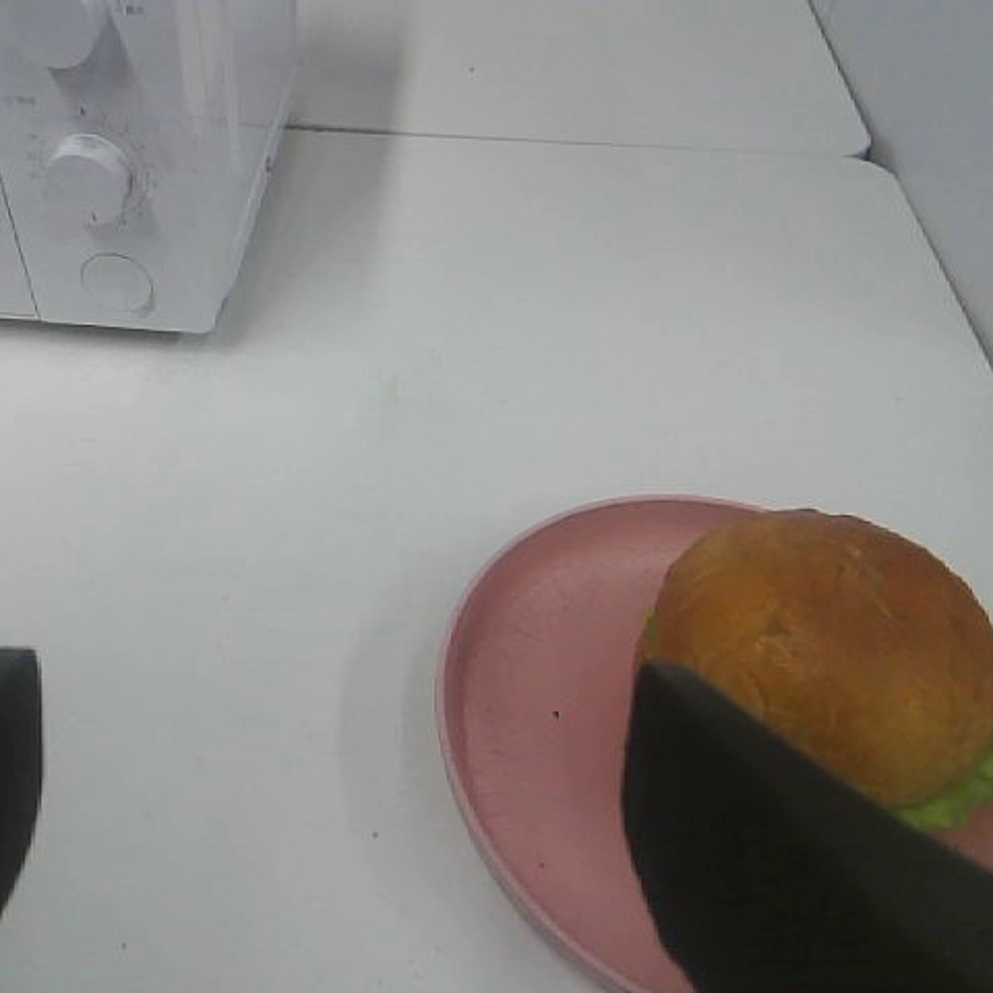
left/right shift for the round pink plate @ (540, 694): Right by 79 mm.
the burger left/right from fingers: Right by 139 mm.
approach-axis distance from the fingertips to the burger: 154 mm.
